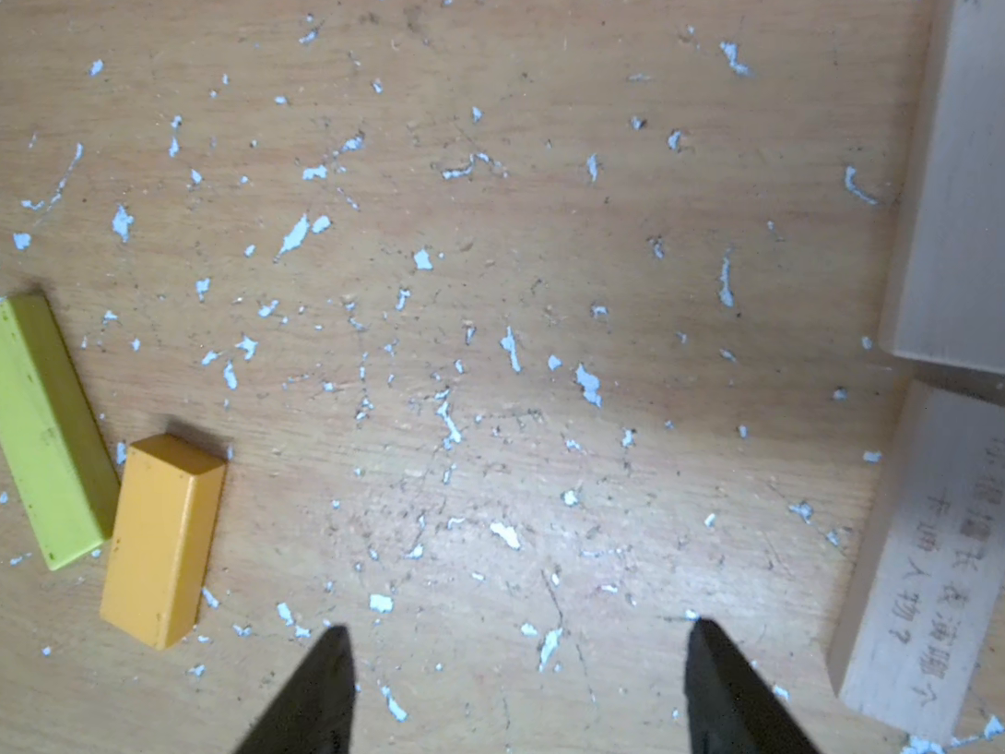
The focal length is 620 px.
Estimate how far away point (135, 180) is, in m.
0.219
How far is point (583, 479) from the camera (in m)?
0.177
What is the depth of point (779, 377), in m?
0.161
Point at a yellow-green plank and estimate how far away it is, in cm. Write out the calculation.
Position in the image: (67, 484)
Edges: (2, 445), (91, 411)
Size in the image = √((91 - 2)² + (445 - 411)²) = 95 px
Actual size ≈ 3.3 cm
Depth = focal length · actual size / size in the image = 620 · 3.3 / 95 = 21.5 cm
